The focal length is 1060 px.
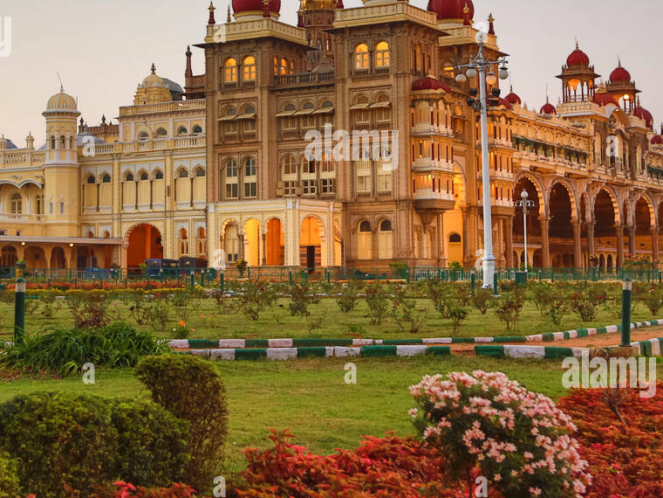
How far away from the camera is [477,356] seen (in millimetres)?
16427

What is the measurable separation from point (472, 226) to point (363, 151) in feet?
31.0

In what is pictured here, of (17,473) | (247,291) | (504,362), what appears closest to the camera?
(17,473)

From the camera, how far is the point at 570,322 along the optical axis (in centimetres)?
2455

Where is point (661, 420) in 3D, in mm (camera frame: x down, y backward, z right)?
(1650, -10296, 3185)

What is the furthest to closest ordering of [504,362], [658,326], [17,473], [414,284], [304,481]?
[414,284]
[658,326]
[504,362]
[304,481]
[17,473]

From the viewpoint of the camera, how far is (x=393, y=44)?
66.8 meters

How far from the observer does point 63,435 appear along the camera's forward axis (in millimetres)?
6624

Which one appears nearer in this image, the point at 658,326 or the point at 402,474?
the point at 402,474

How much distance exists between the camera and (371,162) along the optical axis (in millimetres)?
67760

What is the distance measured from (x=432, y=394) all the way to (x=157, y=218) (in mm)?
72537

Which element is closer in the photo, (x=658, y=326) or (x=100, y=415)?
(x=100, y=415)

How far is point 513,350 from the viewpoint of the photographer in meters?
16.3

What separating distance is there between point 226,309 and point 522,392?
23.0 m

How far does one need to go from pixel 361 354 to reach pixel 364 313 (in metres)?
12.3

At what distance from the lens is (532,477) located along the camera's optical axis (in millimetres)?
6332

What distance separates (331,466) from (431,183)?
58425 mm

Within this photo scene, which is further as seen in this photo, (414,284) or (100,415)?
(414,284)

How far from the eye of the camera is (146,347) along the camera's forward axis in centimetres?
1545

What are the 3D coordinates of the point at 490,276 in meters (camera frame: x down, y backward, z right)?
(0.99, -38.46, 5.76)

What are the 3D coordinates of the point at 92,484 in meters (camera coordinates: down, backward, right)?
(1.44, -6.67, -1.47)

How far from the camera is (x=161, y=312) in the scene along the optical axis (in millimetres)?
22718

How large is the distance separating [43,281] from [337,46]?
30486mm
